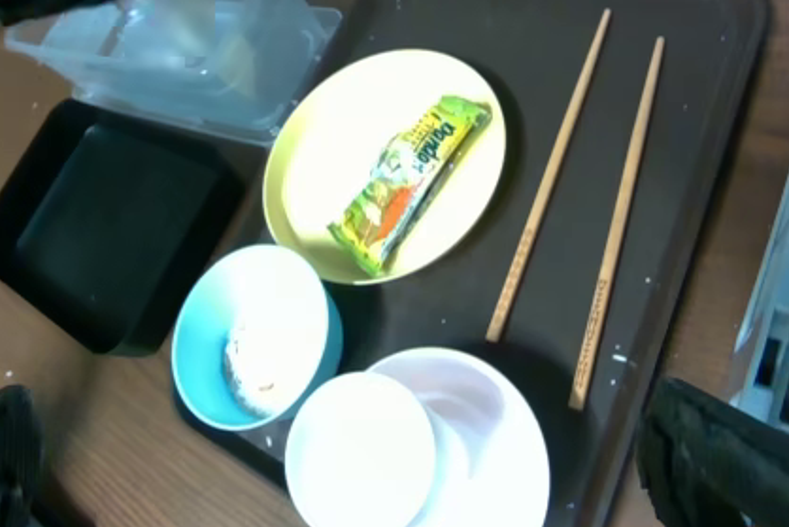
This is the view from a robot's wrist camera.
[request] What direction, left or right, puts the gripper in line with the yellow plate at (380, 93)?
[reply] right
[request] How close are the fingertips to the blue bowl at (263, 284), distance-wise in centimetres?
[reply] about 33.8 cm
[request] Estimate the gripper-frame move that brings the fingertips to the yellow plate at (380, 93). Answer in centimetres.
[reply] 3.6 cm right, then 4.1 cm down, then 39.7 cm forward
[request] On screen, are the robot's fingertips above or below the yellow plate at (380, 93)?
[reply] below
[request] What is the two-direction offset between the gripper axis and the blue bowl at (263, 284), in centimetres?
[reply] 4.9 cm left, then 15.2 cm down
